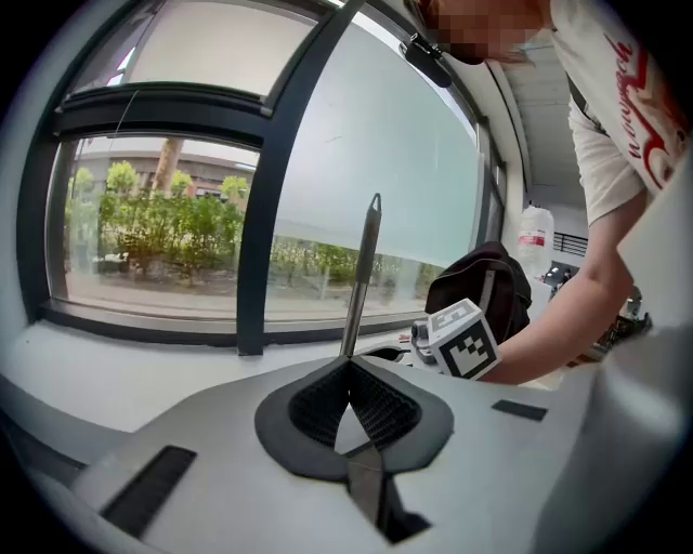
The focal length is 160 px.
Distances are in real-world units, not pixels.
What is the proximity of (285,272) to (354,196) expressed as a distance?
38.8 cm

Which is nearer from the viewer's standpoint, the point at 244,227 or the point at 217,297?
the point at 244,227

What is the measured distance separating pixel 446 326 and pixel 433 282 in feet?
1.027

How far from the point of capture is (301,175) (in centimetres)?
48.0

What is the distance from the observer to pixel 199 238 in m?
0.386

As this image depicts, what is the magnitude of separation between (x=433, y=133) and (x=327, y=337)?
1.274 meters

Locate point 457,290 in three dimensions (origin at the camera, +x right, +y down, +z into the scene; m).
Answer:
(0.291, 0.040, 0.382)

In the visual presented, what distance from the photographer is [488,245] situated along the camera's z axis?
35.5 centimetres

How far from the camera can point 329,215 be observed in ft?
1.868

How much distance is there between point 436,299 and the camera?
421 mm

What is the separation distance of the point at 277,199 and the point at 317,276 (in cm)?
31.5

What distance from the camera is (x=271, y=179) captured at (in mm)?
356

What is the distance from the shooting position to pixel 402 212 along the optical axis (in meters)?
0.752

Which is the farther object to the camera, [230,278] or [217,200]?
[230,278]

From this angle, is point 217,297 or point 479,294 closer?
point 479,294

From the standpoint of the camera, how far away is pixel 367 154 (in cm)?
57.7

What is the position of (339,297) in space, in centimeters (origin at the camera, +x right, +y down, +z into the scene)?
(-3.1, 9.2, 68.9)

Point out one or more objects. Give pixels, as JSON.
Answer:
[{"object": "dark window post", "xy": [262, 184]}]
